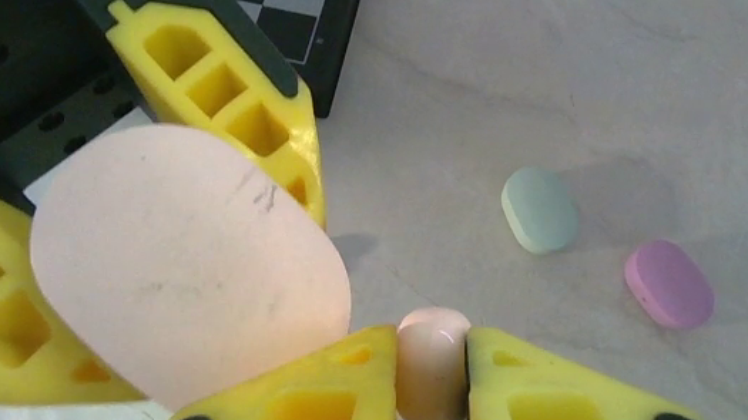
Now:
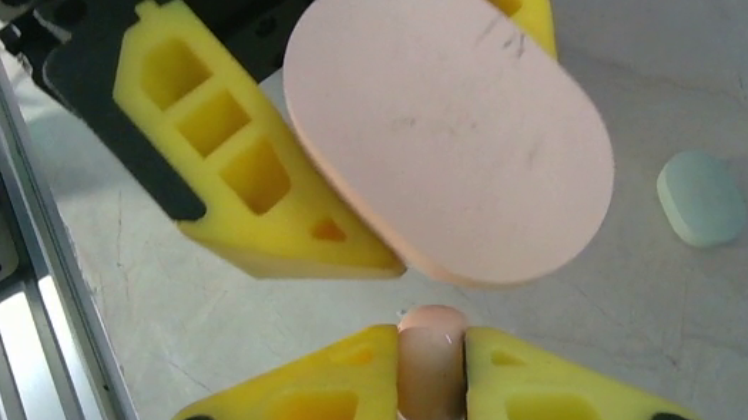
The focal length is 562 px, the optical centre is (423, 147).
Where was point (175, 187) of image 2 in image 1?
moved
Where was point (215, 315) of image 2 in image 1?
hidden
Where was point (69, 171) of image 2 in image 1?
out of view
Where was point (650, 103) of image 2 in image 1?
[494, 121]
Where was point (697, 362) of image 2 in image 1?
hidden
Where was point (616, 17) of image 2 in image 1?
[461, 41]
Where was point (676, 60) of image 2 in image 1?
[516, 81]
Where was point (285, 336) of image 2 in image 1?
hidden
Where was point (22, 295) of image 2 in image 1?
out of view
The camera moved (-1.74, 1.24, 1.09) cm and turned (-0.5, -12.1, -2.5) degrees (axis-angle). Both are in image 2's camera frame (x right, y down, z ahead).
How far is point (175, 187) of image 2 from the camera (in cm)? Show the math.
In image 1: it moved, so can't triangulate
Estimated depth: about 9.2 cm
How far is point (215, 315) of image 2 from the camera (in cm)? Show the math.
In image 1: hidden, so can't triangulate
Estimated depth: about 34.7 cm
